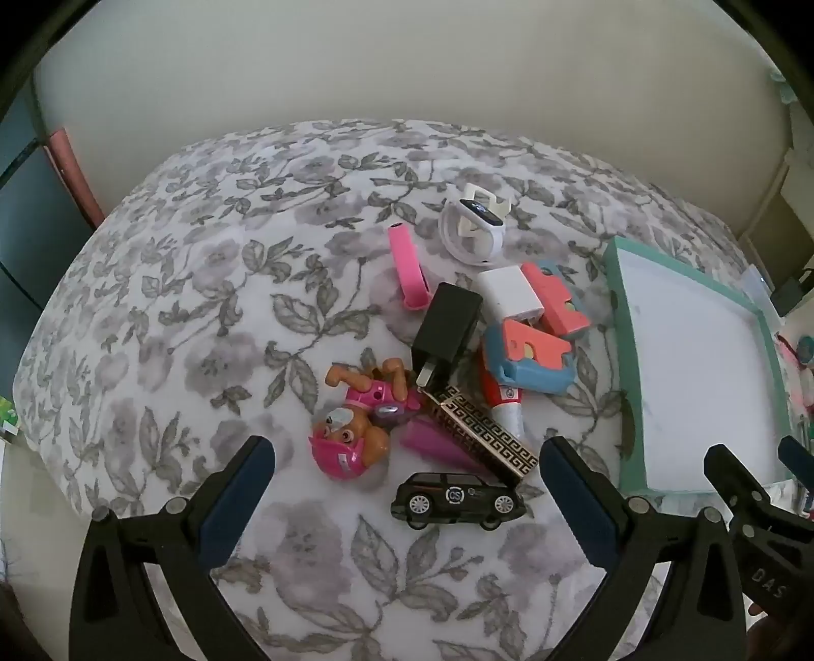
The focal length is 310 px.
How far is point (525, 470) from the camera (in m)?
0.151
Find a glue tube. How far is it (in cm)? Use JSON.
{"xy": [504, 400], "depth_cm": 18.6}
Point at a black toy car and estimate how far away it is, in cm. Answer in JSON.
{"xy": [428, 497], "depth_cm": 14.7}
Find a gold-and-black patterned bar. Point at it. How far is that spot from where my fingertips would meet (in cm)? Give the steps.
Where the fingertips would meet: at (405, 431), depth ≈ 13.1 cm
Gold-and-black patterned bar: at (476, 432), depth ≈ 16.9 cm
Ahead = object depth − fingertip depth = 16.9 − 13.1 = 3.8 cm
Right of the fingertips ≈ 4.0 cm
Down from the fingertips ≈ 1.2 cm
Distance = √(ahead² + right² + down²) = √(3.8² + 4.0² + 1.2²) = 5.6 cm
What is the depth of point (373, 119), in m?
0.440
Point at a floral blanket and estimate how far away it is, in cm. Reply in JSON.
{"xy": [196, 327], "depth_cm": 23.9}
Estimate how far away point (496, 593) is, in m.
0.142
